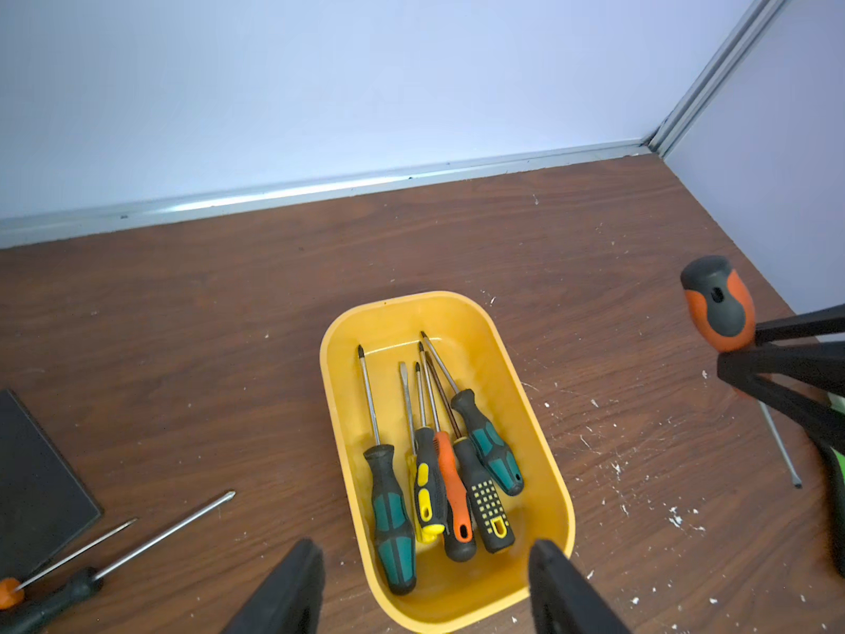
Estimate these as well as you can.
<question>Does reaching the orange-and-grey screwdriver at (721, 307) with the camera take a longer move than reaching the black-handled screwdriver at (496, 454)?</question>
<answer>no</answer>
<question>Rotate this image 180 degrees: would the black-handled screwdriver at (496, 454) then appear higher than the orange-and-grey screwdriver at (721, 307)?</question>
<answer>yes</answer>
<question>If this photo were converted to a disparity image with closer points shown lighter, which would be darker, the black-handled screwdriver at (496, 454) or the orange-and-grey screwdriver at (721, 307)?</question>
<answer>the black-handled screwdriver</answer>
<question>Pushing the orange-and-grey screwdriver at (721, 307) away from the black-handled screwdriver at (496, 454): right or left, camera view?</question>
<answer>right</answer>
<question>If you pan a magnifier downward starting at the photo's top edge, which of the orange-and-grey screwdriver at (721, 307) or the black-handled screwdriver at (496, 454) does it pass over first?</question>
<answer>the orange-and-grey screwdriver</answer>
